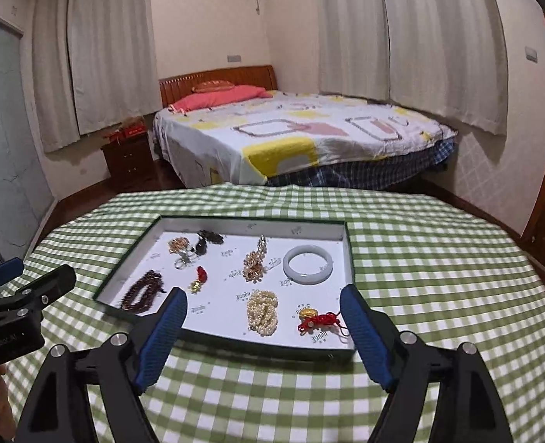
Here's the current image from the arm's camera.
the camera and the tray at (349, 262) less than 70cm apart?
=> yep
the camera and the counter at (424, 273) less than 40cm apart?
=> yep
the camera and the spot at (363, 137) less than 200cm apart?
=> yep
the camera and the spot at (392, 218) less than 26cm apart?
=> nope
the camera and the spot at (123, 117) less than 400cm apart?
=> yep
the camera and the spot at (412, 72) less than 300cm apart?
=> yep
